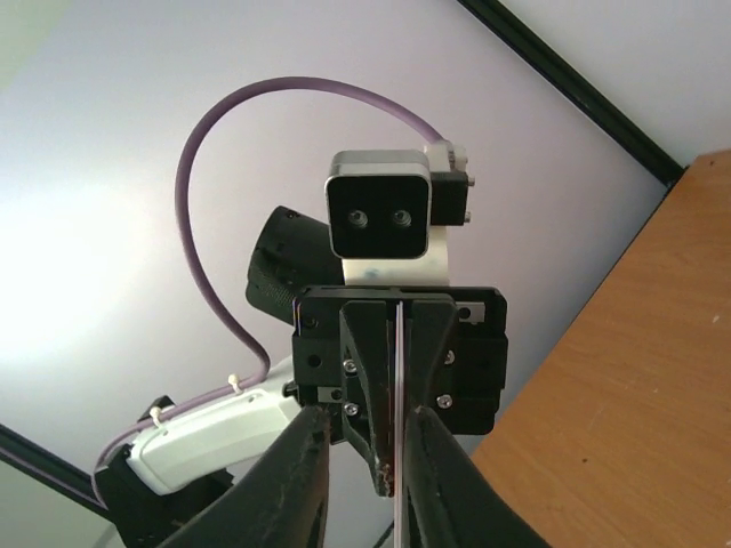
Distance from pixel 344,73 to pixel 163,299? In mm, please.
470
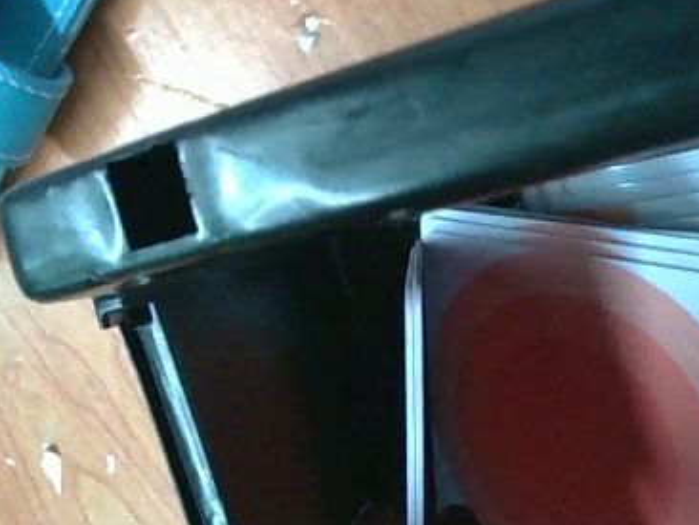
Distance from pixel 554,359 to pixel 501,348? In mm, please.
7
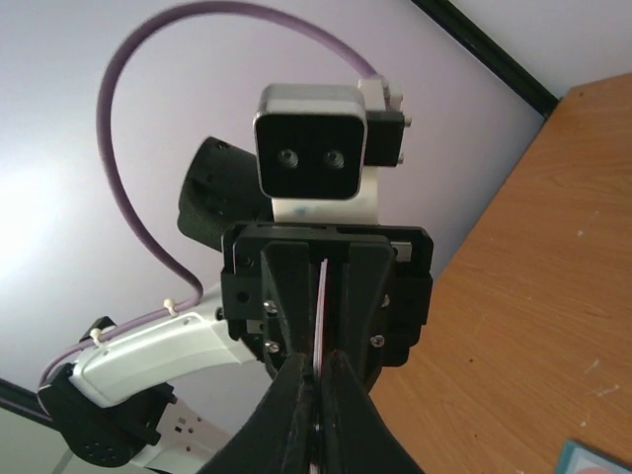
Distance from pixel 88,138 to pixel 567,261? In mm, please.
759
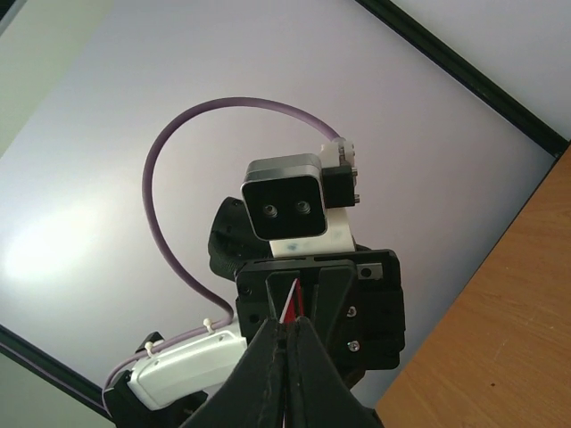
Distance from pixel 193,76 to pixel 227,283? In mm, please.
442
